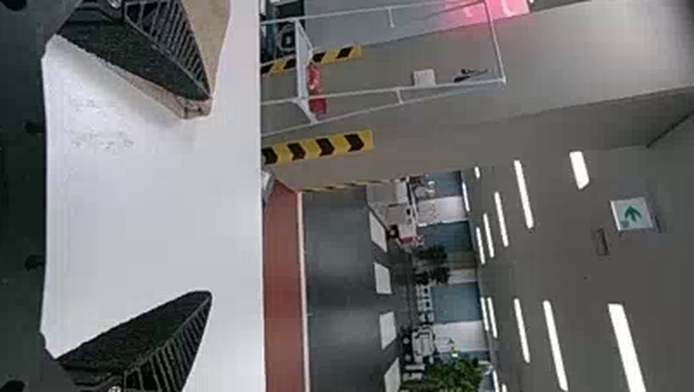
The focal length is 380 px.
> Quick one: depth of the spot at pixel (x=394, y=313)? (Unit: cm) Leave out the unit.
837.4
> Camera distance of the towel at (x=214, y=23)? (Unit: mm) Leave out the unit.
465
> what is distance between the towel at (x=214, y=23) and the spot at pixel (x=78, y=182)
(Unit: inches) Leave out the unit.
10.2
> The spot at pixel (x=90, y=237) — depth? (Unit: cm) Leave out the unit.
31.9
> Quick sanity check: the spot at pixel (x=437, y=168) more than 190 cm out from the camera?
Yes.
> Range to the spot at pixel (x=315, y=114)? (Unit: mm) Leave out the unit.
2276
